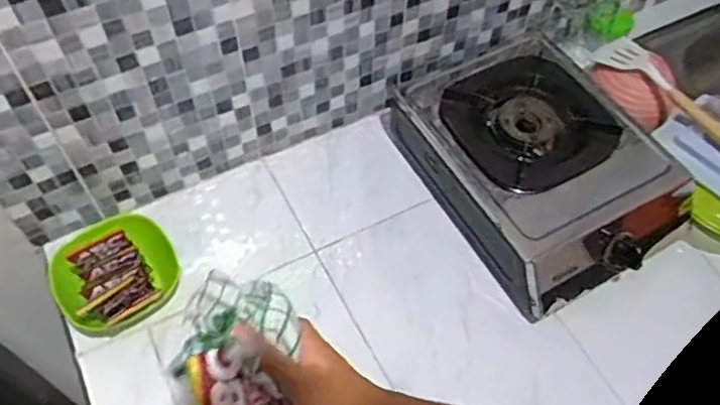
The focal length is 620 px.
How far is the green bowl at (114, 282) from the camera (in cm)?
80.1
